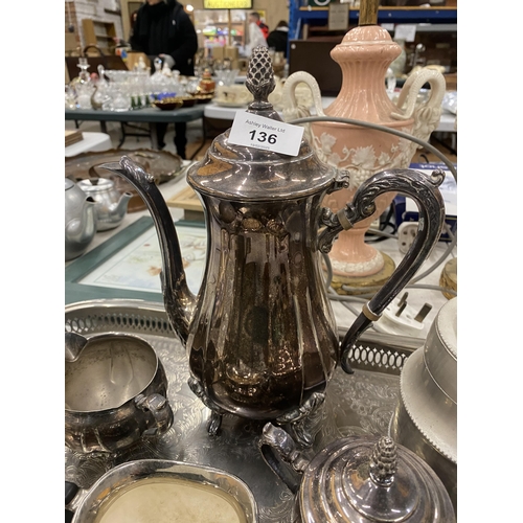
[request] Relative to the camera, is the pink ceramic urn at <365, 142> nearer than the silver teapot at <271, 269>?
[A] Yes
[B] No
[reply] B
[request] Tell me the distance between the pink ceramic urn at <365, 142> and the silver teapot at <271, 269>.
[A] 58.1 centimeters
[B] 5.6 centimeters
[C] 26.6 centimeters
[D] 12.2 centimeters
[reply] C
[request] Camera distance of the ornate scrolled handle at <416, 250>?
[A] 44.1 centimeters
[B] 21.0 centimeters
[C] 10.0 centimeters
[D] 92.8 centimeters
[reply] A
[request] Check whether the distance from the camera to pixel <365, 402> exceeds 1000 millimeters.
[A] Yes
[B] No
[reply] B
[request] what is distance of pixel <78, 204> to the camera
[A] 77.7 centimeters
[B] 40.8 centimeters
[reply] A
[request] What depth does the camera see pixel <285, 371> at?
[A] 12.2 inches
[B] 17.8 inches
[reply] B
